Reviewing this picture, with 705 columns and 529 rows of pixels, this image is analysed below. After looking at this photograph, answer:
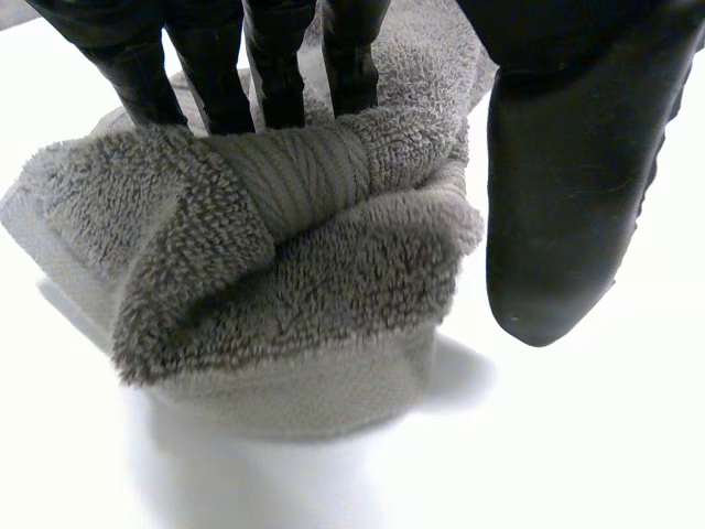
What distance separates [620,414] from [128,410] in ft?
0.96

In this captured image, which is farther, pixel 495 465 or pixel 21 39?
pixel 21 39

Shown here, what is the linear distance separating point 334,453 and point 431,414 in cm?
6.1

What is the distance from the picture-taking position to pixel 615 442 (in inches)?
9.92

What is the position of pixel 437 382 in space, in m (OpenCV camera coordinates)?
(0.052, 0.071, 0.267)

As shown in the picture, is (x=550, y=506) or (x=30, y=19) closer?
(x=550, y=506)

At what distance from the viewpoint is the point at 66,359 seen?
25.7 cm

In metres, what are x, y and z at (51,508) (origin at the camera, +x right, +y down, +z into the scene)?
(-0.146, 0.116, 0.208)

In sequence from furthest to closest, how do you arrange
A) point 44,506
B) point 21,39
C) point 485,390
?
point 21,39, point 485,390, point 44,506

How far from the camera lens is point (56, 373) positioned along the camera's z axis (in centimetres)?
25.1

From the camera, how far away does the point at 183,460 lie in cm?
22.6

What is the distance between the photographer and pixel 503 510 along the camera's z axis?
8.76 inches

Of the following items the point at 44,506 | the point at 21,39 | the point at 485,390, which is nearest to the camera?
the point at 44,506

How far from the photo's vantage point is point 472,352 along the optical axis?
0.926 feet

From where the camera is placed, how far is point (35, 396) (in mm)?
242

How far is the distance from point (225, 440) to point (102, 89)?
1.372ft

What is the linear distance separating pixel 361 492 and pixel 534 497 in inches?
3.65

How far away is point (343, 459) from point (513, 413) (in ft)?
0.35

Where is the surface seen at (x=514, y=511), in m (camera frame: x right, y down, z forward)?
(0.084, 0.127, 0.223)

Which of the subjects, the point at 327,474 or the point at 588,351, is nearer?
the point at 327,474

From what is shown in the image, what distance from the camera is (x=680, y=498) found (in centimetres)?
23.5

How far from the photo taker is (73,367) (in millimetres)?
254
